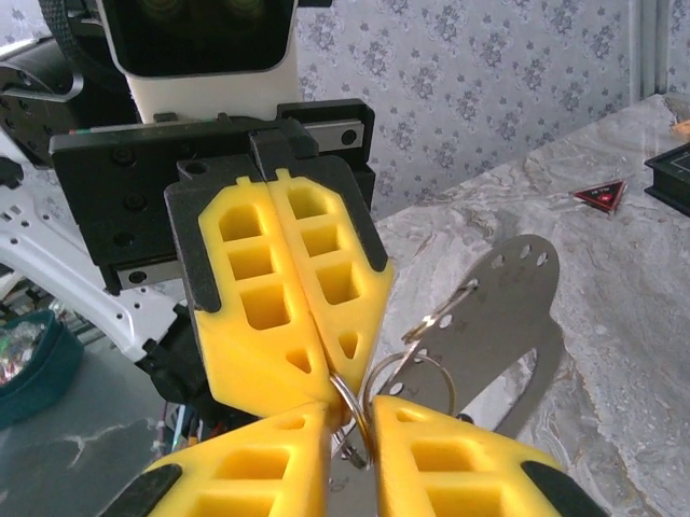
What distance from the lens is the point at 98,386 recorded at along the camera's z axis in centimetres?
66.9

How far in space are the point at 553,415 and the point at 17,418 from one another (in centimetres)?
77.1

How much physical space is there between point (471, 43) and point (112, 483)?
2.557 ft

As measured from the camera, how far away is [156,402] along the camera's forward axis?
0.58m

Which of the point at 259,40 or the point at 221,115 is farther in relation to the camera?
the point at 221,115

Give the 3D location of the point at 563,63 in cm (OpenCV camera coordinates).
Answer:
(35.2, -31.9, 67.7)

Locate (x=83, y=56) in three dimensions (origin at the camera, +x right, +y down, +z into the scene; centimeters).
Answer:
(-11.7, -9.0, 18.6)

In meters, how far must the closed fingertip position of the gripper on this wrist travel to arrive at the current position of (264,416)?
0.02

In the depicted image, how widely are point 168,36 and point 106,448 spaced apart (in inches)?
24.16

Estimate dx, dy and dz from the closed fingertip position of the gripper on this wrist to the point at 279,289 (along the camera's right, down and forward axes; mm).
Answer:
(-17, -28, 7)

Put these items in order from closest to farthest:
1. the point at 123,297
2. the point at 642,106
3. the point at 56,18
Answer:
the point at 56,18, the point at 123,297, the point at 642,106

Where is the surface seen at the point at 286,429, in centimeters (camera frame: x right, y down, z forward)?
(-1.1, 3.1, 7.7)

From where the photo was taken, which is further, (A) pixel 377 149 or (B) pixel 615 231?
(A) pixel 377 149

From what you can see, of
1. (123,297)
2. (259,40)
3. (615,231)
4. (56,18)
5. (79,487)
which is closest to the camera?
(259,40)

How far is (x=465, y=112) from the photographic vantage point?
69.6 centimetres

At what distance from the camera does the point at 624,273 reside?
1.445 feet

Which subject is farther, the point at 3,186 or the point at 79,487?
the point at 79,487

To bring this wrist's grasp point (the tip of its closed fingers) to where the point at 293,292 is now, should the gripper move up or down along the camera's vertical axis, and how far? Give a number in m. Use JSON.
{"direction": "up", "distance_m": 0.027}

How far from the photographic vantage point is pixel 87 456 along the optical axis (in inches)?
21.97

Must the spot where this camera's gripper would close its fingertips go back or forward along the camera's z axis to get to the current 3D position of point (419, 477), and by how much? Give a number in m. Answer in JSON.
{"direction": "back", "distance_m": 0.033}

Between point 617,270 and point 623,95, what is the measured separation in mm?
449

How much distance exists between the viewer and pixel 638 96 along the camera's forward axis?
718 millimetres

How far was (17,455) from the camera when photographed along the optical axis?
0.62 metres

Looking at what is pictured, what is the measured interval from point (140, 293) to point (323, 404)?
15.49 inches

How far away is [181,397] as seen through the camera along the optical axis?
0.43m

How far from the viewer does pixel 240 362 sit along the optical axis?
9.3 centimetres

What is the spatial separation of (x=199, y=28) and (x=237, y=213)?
46 mm
